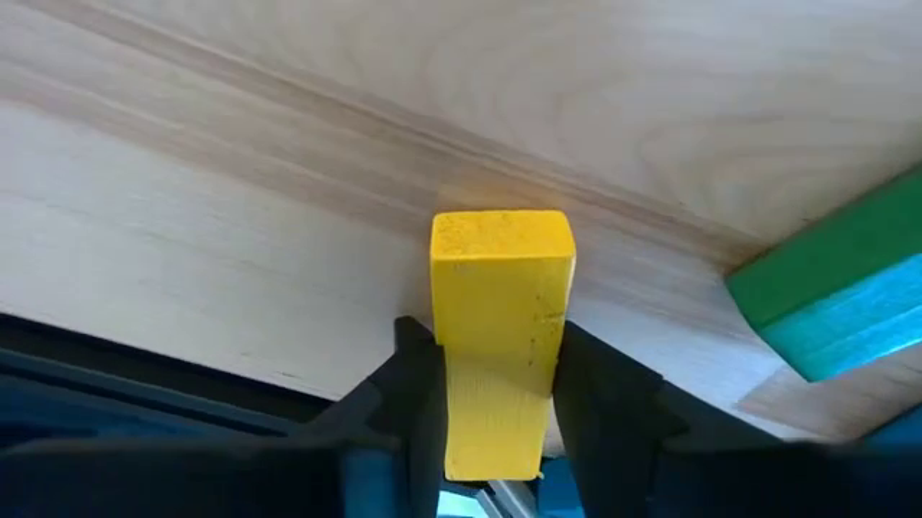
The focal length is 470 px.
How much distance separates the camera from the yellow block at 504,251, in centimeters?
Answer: about 7.8 cm
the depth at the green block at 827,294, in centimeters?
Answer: about 8.2 cm
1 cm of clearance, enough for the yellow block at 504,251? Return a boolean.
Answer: false
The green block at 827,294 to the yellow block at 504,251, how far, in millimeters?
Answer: about 58 mm
